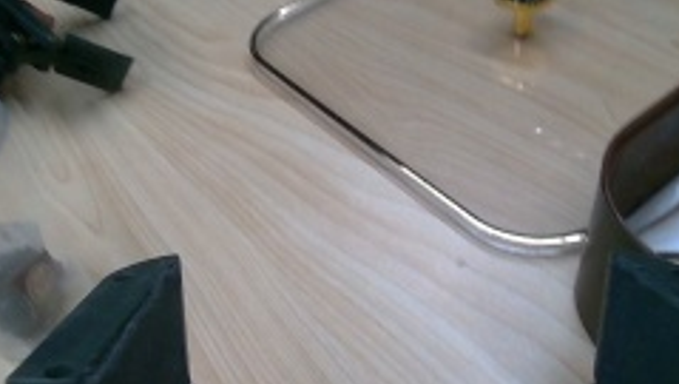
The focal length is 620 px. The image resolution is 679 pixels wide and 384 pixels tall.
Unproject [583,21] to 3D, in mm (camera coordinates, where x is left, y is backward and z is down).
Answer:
(-138, -358, -96)

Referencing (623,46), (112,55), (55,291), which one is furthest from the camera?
(112,55)

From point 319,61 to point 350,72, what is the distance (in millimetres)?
24

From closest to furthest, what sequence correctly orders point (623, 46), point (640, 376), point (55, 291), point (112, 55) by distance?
point (640, 376), point (55, 291), point (623, 46), point (112, 55)

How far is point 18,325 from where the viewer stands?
239 millimetres

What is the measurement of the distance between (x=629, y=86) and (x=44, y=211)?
0.302 m

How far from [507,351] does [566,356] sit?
0.82 inches

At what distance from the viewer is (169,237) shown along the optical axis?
0.944ft

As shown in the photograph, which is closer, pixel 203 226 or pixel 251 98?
pixel 203 226

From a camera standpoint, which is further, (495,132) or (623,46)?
(623,46)

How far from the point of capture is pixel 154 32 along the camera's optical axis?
16.68 inches

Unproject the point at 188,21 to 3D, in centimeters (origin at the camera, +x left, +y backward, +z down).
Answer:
(10.1, -42.7, -11.4)

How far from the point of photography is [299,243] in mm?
273

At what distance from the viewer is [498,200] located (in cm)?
27.4

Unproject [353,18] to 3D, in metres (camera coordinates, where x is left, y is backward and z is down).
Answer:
(-0.009, -0.397, -0.107)

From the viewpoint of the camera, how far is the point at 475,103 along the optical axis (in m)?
0.323

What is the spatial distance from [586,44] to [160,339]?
0.320 meters

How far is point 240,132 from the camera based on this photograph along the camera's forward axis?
1.097 ft

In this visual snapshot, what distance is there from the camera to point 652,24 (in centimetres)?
34.7

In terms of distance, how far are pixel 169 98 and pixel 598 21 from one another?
0.249 metres

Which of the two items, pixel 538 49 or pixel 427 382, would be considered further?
pixel 538 49

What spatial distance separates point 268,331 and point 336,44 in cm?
19.9

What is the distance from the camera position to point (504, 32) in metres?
0.363
